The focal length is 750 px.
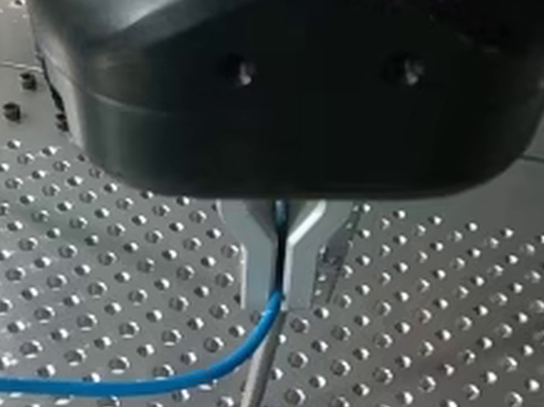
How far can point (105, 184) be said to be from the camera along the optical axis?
410 millimetres

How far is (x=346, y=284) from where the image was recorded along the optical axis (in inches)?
15.19

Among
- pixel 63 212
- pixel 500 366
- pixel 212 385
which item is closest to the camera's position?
pixel 212 385

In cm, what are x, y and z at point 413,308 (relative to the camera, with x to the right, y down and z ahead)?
(7.1, 5.3, 38.2)

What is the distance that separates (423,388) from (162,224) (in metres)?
0.155

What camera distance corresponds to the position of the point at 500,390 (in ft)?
1.164

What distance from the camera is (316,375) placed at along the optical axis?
34.4 cm

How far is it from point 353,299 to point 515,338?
81mm

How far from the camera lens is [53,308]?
1.136 ft

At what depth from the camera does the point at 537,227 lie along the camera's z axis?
0.440 meters

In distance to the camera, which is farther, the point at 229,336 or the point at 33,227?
the point at 33,227

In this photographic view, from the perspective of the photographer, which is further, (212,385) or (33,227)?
(33,227)

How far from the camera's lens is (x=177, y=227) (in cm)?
39.8

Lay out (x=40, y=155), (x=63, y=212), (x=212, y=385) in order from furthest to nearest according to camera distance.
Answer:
(x=40, y=155), (x=63, y=212), (x=212, y=385)

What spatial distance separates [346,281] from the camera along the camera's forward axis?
0.388 metres

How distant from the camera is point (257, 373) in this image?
28.4 centimetres

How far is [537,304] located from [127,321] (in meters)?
0.211

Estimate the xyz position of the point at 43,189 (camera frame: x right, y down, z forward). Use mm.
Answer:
(-123, -7, 400)

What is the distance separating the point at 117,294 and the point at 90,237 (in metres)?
0.040

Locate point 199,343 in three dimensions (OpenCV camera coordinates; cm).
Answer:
(-3.3, 6.5, 34.6)

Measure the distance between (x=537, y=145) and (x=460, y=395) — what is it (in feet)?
0.685

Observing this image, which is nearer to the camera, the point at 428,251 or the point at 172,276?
the point at 172,276

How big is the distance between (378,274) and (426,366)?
5.8 centimetres
